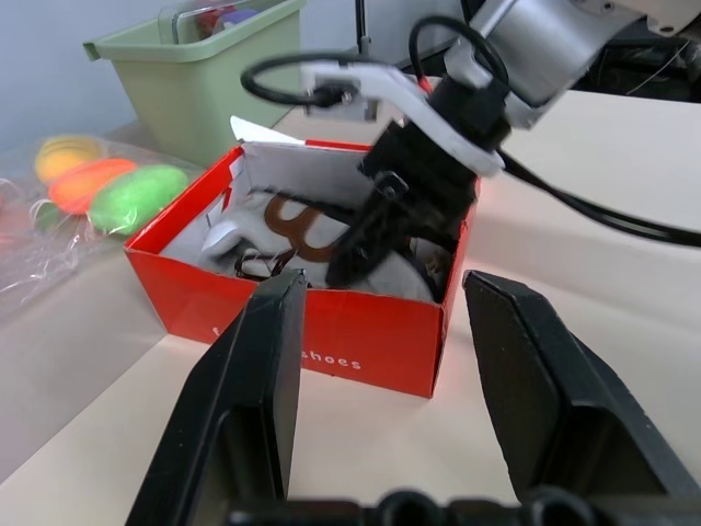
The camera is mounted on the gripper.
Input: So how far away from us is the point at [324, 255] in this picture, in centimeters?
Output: Roughly 29.8 centimeters.
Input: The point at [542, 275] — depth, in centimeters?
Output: Somewhere near 33.6 centimeters.
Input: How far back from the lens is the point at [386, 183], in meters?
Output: About 0.233 meters.
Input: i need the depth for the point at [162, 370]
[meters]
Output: Roughly 0.294 meters from the viewpoint.
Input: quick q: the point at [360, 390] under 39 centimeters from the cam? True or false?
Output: true
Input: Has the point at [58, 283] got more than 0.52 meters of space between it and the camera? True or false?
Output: false
